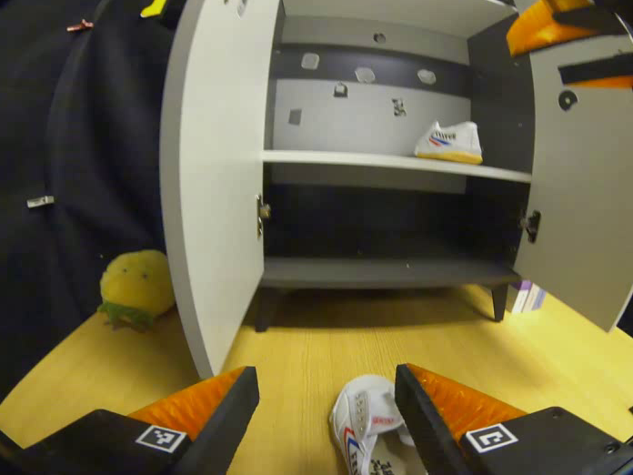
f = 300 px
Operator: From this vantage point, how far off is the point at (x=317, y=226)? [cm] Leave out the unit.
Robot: 68.6
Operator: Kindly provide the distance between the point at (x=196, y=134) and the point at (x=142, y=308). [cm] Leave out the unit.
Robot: 42.6
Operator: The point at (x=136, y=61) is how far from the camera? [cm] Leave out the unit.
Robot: 62.4
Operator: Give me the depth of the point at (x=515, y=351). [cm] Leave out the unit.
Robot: 39.4
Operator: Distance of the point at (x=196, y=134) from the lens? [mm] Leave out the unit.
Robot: 173
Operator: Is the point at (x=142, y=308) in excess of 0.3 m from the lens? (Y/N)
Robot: Y
